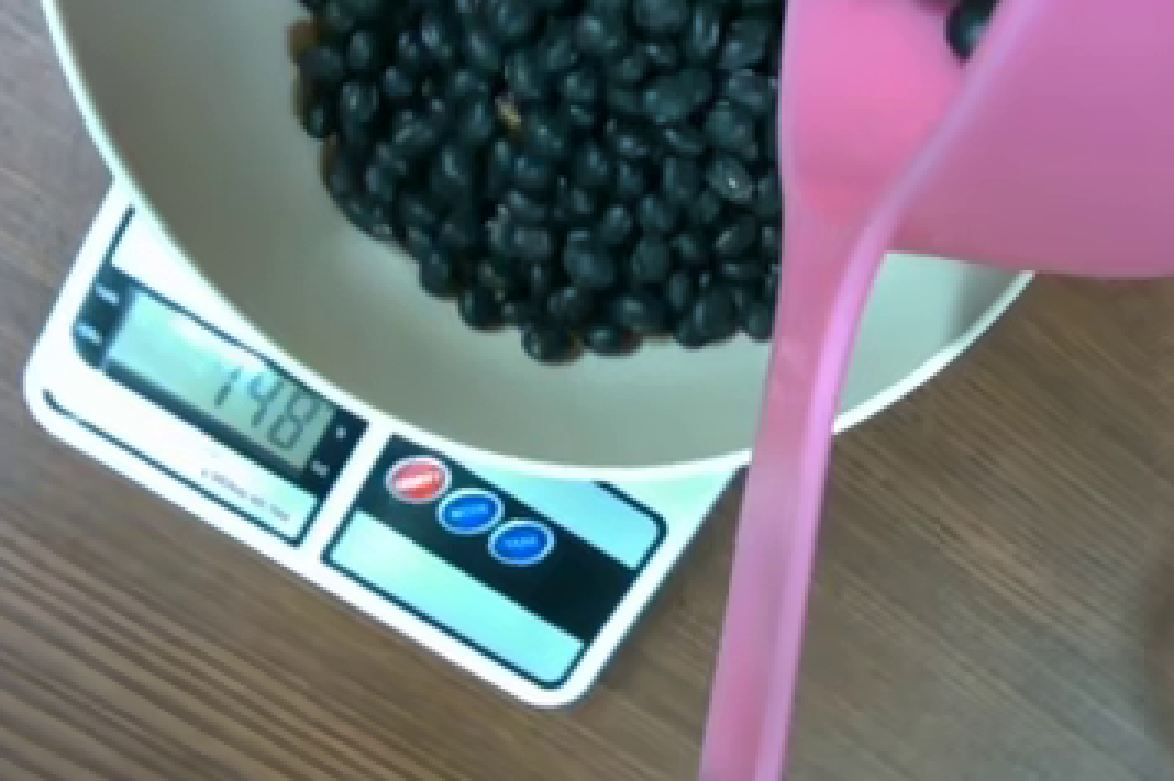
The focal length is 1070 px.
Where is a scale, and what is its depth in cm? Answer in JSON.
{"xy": [506, 565], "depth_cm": 26.3}
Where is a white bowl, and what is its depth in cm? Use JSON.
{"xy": [176, 14], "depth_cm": 17.8}
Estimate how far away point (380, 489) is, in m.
0.256
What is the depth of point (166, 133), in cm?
17.0
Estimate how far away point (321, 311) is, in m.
0.185
